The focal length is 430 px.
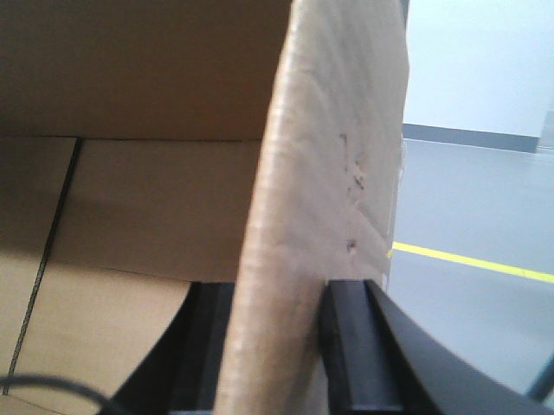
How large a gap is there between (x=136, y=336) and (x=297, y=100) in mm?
326

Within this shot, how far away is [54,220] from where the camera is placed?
425 millimetres

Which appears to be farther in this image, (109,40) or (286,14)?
(109,40)

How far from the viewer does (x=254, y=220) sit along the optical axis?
0.281 feet

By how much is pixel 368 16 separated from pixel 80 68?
0.691ft

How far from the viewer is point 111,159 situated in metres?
0.424

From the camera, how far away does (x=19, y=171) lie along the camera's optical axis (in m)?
0.452

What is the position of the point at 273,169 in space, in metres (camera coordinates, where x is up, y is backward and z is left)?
(0.005, -0.089, 0.001)

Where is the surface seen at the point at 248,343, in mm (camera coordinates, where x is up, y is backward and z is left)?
(-27, -78, 5)

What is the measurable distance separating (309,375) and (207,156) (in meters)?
0.300

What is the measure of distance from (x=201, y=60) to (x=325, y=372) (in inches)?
7.32

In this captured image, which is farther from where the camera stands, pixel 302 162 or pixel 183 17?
pixel 183 17

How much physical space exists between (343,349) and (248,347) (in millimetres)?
20

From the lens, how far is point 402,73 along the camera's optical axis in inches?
9.11

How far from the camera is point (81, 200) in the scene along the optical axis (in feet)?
1.387

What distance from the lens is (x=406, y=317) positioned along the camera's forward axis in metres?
0.093

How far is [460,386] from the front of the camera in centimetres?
6.7

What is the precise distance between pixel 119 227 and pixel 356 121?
31.7 centimetres

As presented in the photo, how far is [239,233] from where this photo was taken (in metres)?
0.355

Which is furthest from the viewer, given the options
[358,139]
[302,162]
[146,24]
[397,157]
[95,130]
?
[95,130]

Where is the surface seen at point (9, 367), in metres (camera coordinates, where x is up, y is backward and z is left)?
(-0.160, -0.392, 0.243)

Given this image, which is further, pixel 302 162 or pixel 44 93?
pixel 44 93

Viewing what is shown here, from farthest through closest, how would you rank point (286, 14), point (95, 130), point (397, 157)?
point (95, 130) → point (397, 157) → point (286, 14)
